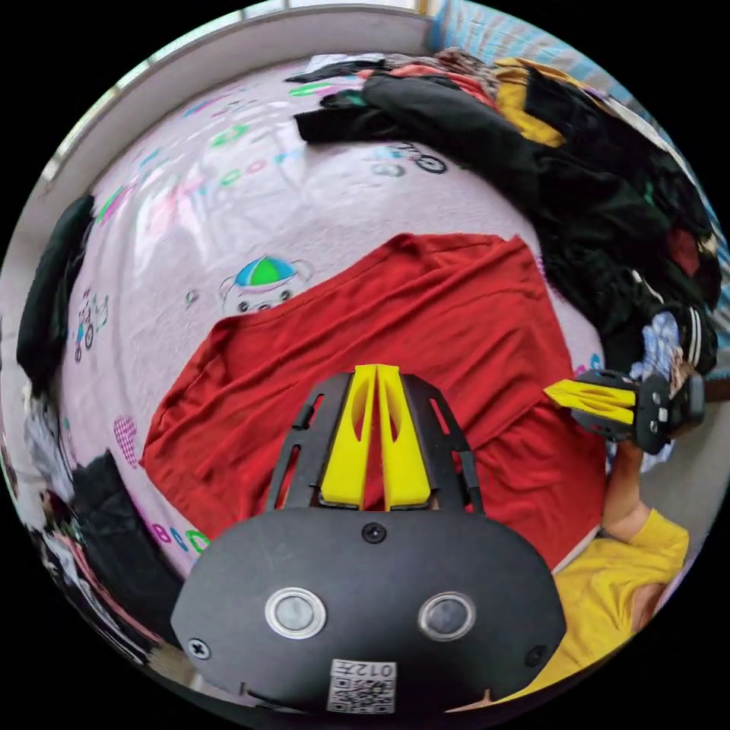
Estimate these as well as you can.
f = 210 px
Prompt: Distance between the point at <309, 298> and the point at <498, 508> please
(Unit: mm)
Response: 419

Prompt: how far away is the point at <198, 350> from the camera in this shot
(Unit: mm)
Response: 239

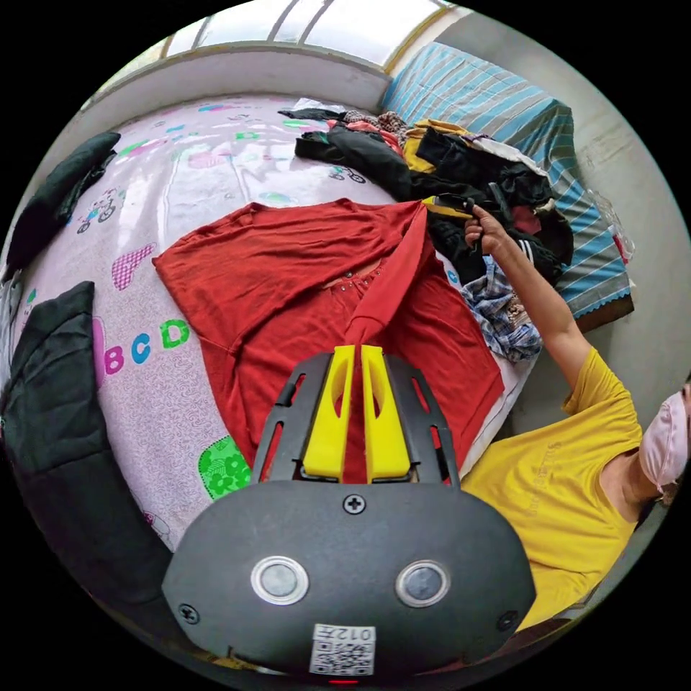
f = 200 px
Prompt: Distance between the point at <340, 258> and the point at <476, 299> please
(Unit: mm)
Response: 539

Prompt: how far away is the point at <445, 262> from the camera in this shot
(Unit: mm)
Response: 677

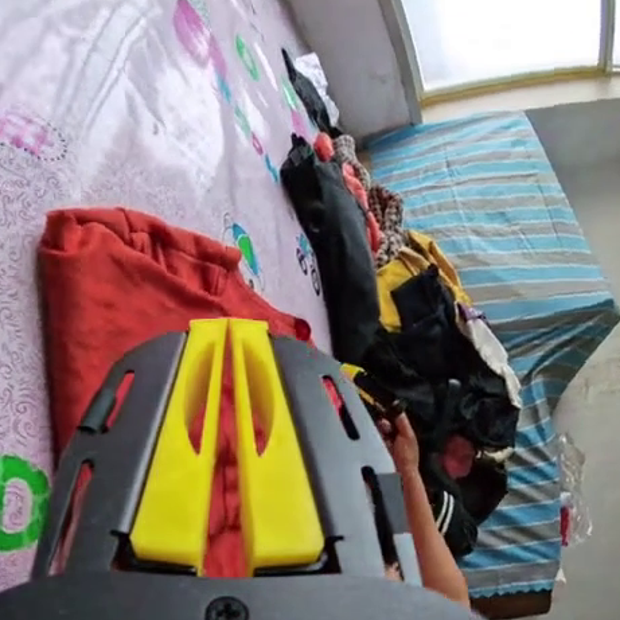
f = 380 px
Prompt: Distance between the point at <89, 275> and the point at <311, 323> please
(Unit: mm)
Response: 643

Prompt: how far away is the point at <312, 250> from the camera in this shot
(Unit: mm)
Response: 954

